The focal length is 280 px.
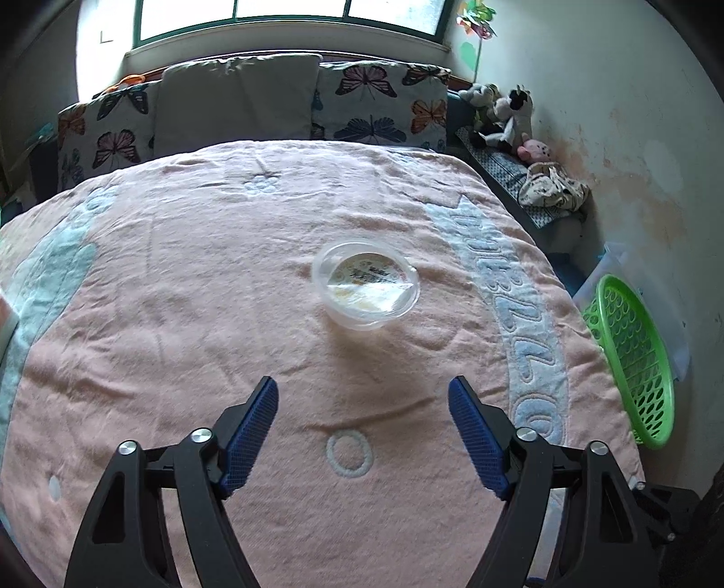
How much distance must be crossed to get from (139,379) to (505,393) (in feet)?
0.834

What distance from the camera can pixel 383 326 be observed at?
19.4 cm

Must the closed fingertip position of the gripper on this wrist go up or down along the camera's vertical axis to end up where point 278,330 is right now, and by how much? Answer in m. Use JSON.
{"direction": "up", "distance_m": 0.020}

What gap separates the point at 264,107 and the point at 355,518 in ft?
3.370

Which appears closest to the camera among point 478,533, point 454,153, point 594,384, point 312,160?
point 478,533

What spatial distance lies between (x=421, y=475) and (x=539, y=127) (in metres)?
1.390

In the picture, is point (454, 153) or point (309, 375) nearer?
point (309, 375)

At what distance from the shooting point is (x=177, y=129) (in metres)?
0.655

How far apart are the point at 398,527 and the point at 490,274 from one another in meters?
0.232

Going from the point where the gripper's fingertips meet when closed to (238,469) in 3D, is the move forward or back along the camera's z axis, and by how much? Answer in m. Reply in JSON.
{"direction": "back", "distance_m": 0.065}

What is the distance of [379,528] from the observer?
0.379 ft

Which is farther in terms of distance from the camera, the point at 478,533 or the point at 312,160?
the point at 312,160

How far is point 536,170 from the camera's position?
0.812m

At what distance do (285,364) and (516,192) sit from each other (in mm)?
1060

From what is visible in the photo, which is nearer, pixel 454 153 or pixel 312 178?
pixel 312 178

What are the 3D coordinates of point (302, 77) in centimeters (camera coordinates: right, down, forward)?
(-19.7, -78.1, 68.8)

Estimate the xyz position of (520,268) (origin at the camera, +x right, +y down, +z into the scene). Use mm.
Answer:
(176, -43, 270)

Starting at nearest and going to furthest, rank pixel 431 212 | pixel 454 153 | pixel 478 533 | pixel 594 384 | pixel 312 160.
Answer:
pixel 478 533 → pixel 594 384 → pixel 431 212 → pixel 312 160 → pixel 454 153

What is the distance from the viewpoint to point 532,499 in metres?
0.044

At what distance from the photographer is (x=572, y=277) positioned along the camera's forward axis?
812 millimetres

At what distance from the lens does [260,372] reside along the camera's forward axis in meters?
0.158

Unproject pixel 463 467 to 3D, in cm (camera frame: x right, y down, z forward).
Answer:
(6.3, 9.8, 14.2)

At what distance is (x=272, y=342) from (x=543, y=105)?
55.64 inches

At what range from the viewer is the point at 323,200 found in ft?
0.885

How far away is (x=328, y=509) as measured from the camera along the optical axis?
0.388 feet

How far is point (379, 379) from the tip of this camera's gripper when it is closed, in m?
0.042

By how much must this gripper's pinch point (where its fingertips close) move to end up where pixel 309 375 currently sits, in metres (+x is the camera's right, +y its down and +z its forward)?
(-0.030, 0.006, 0.032)
